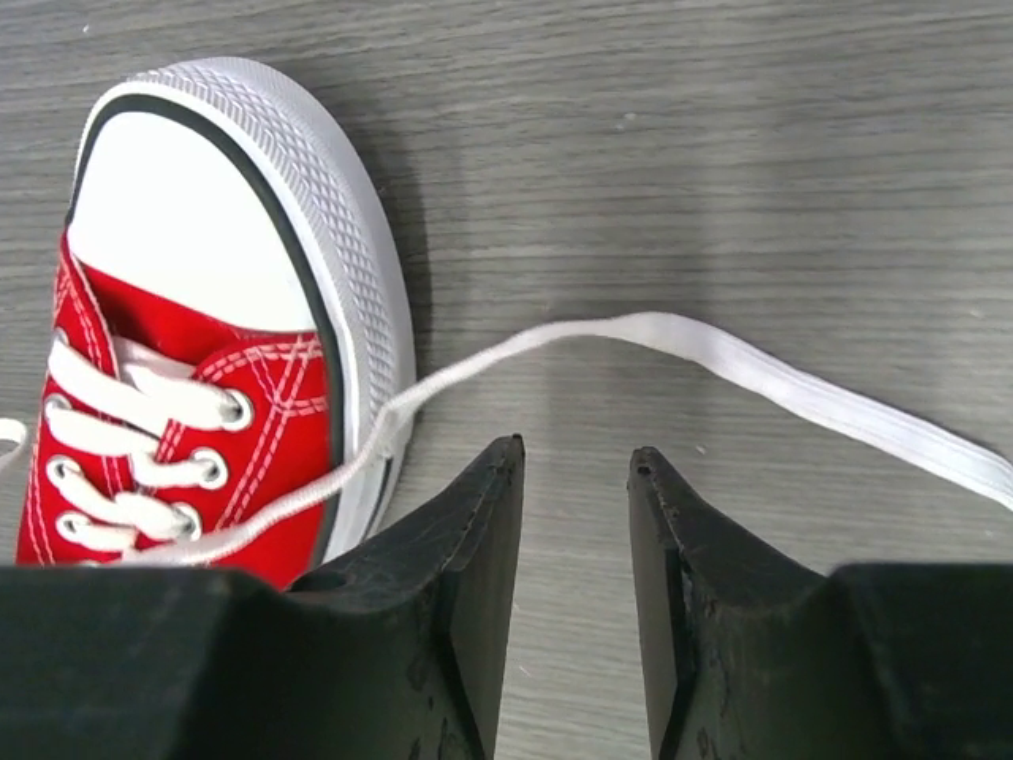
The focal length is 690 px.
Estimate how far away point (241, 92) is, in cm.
14.7
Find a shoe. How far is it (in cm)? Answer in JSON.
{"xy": [230, 360], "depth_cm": 15.3}
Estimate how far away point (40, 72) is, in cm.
19.7
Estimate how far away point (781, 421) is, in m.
0.17
